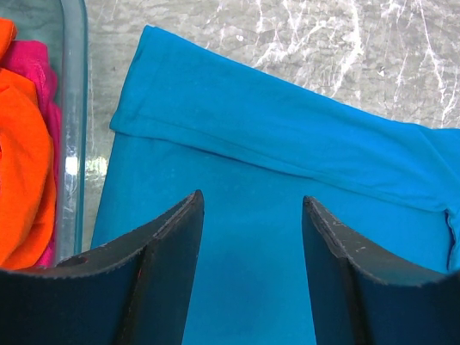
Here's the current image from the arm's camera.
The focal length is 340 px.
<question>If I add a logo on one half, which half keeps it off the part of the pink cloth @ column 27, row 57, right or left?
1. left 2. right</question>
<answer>2.</answer>
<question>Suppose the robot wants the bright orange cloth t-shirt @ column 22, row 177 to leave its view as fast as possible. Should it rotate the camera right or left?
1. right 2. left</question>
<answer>1.</answer>
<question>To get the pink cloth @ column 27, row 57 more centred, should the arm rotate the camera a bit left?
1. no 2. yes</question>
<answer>2.</answer>
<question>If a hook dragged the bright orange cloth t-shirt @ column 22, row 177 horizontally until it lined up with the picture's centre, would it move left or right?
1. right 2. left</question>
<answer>1.</answer>
